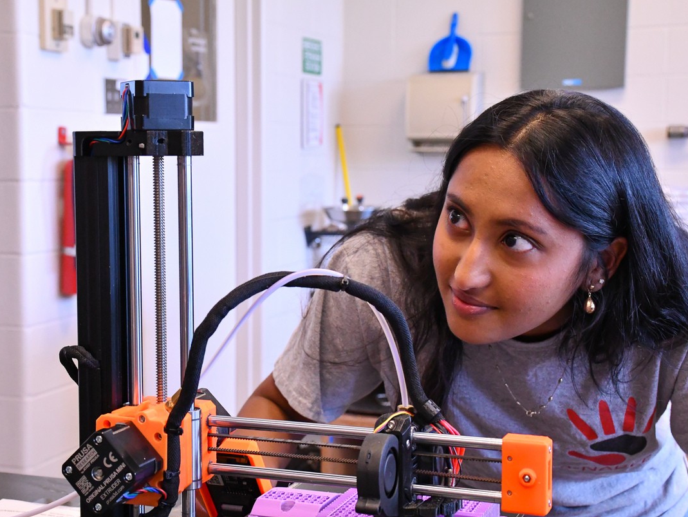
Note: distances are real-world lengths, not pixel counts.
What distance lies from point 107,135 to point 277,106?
2112mm

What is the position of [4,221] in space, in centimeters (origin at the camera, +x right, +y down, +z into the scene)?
(-75, -8, 188)

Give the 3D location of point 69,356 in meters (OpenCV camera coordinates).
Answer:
(-0.28, 0.10, 0.86)

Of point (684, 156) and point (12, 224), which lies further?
point (684, 156)

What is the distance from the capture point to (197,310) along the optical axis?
8.63 ft

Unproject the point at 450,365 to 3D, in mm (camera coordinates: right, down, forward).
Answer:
(164, 166, 1320)

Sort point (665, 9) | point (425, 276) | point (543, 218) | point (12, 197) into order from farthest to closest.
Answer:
1. point (665, 9)
2. point (12, 197)
3. point (425, 276)
4. point (543, 218)

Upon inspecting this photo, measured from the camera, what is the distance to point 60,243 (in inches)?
77.7

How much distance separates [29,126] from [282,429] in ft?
4.25

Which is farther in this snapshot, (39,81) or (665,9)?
(665,9)

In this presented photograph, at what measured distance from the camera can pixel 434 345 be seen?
133cm

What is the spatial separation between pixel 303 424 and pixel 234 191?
207 cm

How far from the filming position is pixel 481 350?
1337mm

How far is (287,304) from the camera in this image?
303 cm

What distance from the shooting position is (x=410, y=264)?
1.38m

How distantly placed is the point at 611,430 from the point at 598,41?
205cm

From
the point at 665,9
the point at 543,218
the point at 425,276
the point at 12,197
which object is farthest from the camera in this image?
the point at 665,9

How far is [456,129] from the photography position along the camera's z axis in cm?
265

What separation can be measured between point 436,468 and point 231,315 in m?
2.09

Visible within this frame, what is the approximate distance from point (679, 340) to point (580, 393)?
16cm

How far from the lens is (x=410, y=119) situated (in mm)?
3224

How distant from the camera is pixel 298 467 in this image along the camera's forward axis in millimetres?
2113
